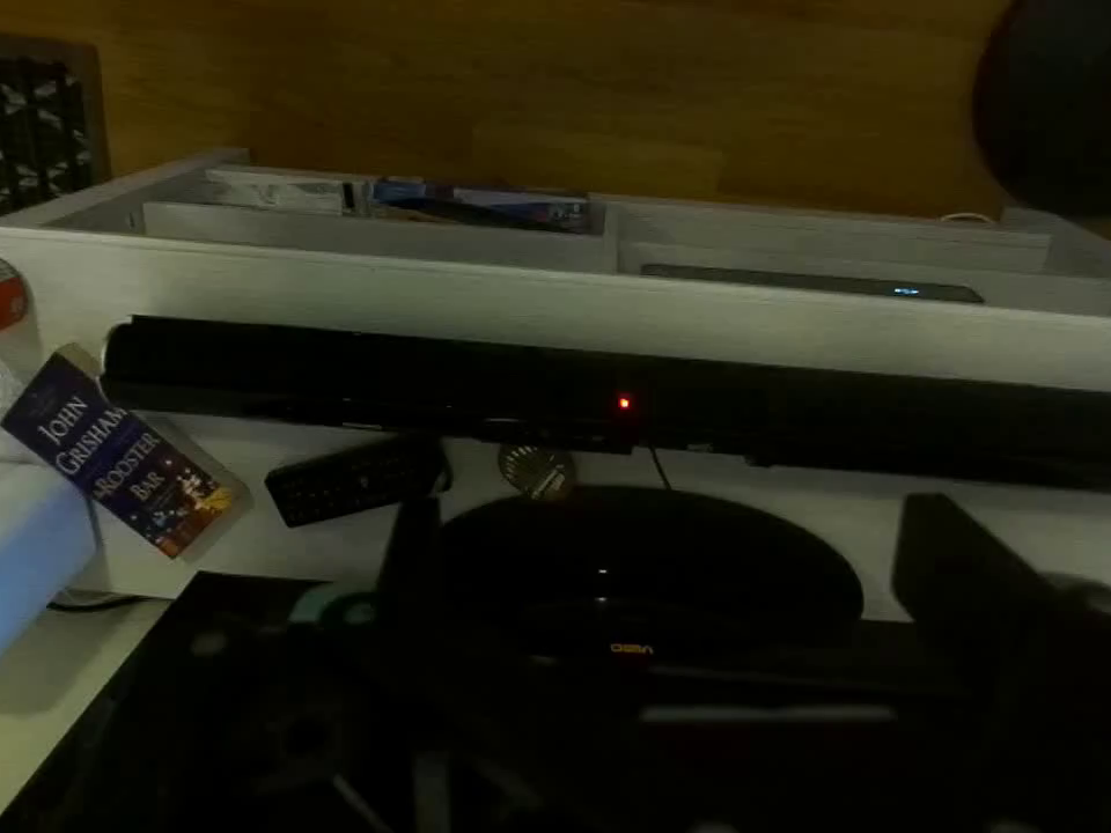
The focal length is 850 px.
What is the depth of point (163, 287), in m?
0.693
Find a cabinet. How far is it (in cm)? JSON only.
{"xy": [346, 296], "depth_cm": 67.6}
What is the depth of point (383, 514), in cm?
76.8
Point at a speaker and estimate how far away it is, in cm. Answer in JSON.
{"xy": [416, 376], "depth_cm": 62.4}
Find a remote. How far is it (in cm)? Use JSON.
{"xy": [352, 481], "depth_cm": 73.6}
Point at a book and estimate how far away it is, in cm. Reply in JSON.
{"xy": [122, 457], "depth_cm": 72.2}
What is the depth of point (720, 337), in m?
0.642
